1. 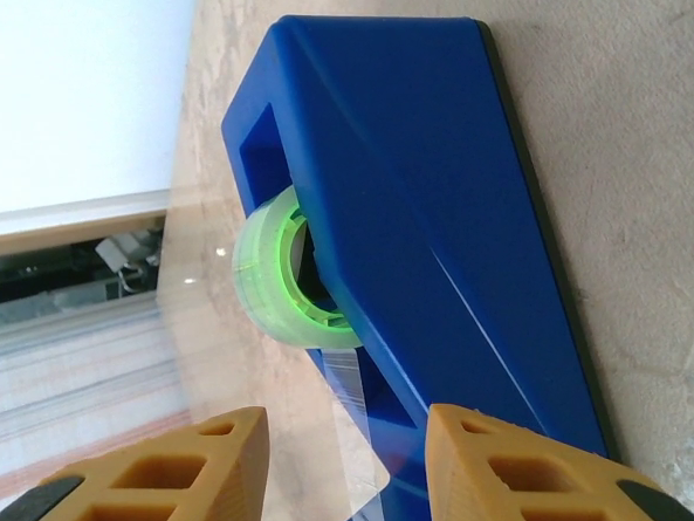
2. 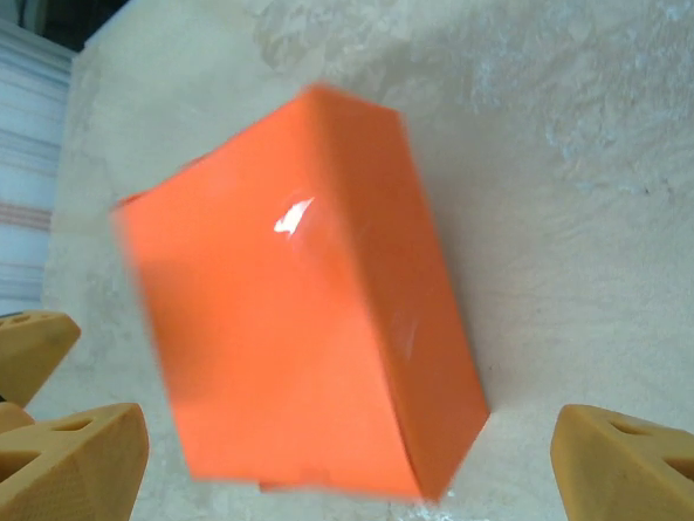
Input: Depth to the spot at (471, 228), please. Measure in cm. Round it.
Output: approximately 23cm
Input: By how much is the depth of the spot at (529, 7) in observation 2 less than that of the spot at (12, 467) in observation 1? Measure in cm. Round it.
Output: 55cm
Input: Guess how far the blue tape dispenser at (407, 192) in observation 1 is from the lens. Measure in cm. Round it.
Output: approximately 11cm
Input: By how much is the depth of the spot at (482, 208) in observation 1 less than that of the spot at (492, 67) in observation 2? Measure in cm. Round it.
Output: 12cm
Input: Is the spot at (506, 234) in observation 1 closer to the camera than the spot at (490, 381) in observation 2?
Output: yes
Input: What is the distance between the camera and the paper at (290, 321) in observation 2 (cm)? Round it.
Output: approximately 18cm
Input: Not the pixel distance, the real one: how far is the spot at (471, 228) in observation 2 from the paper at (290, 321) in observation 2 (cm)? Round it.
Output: approximately 11cm
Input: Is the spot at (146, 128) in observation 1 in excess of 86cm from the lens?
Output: no
